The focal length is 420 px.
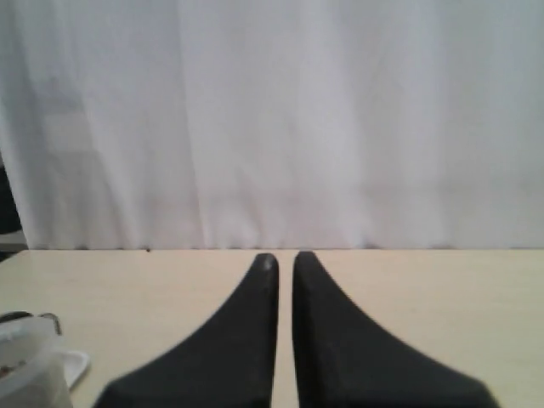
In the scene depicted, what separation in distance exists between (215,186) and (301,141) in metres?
0.186

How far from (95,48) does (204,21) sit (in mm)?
212

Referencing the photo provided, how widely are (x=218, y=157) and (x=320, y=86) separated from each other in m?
0.221

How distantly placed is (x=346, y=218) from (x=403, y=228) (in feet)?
0.309

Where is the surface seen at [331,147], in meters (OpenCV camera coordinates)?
(0.099, -0.066, 0.685)

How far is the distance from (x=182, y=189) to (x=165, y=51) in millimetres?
249

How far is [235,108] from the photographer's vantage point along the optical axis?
70.9cm

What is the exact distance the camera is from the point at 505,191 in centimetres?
63.7

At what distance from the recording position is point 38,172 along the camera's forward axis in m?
0.872

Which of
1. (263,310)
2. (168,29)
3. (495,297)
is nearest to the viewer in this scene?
(263,310)

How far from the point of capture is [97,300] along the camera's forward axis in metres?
0.687

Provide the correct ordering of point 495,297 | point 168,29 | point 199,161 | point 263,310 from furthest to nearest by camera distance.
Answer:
point 199,161 > point 168,29 > point 495,297 > point 263,310

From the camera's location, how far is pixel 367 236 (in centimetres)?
72.4

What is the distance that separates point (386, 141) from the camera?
65.8 cm

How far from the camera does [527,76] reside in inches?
22.67

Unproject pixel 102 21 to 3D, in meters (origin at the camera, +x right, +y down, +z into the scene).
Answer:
(-0.288, -0.284, 0.723)

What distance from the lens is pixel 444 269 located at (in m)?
0.632

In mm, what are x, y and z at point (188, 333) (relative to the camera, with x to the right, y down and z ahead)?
(-111, 194, 561)

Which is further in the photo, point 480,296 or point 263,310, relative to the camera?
point 480,296

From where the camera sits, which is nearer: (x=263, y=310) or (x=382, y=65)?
(x=263, y=310)

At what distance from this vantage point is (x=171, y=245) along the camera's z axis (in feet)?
2.780

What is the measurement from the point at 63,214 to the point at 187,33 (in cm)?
47.8
